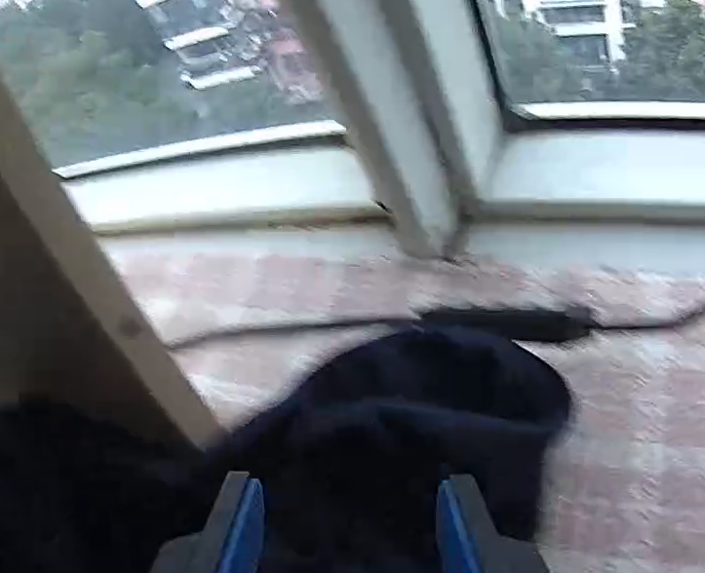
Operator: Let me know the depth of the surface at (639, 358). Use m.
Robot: approx. 0.192m
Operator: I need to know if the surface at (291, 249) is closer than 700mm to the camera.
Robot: yes
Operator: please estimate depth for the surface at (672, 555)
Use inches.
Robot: approx. 5.9in
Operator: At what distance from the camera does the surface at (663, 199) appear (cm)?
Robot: approx. 22.4cm
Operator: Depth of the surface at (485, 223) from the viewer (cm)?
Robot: approx. 25.5cm
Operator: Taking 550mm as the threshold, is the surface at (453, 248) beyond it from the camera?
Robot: no
